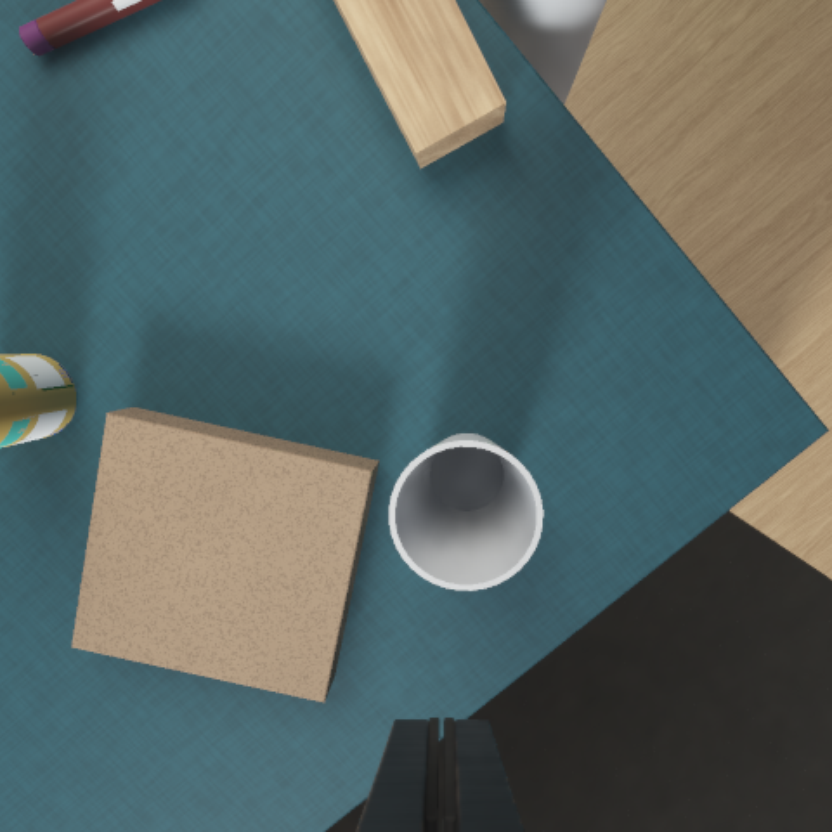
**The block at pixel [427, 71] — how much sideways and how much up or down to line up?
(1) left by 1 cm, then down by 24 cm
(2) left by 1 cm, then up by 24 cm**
(2)

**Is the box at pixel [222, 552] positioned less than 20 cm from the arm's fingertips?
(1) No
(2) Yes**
(1)

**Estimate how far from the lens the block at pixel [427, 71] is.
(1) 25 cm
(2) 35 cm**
(2)

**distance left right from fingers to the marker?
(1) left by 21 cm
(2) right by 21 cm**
(1)

